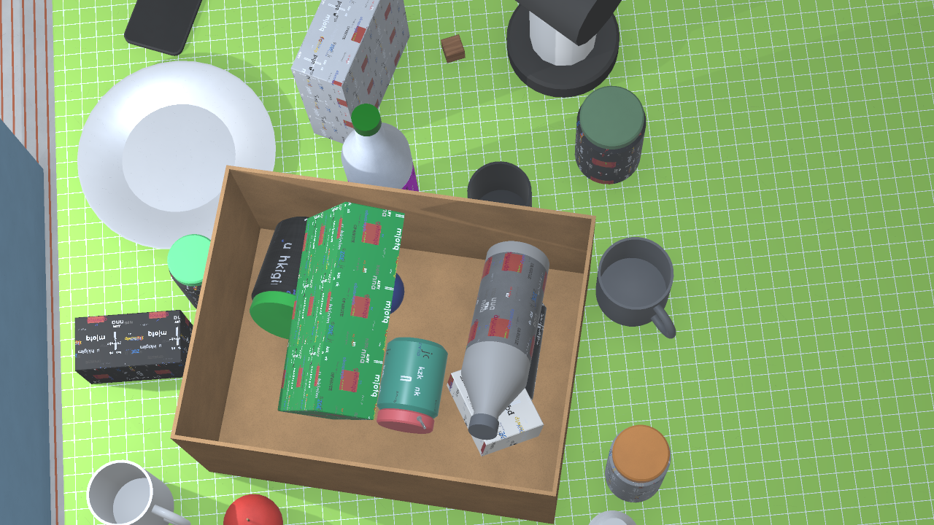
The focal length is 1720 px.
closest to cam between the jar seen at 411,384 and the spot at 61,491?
jar seen at 411,384
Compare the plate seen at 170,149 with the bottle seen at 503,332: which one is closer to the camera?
bottle
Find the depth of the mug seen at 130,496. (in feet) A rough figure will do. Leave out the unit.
6
